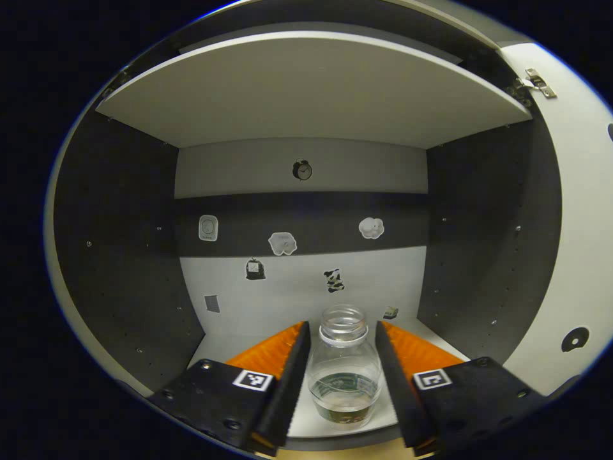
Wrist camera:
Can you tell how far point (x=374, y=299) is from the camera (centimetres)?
35.2 cm.
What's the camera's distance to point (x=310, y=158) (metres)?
0.314 m.
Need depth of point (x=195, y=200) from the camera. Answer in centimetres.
31.7 cm.
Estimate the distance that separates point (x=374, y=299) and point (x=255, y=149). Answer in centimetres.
37.2 cm.
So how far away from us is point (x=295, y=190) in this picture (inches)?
12.7 in.
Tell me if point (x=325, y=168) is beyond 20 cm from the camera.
Yep.
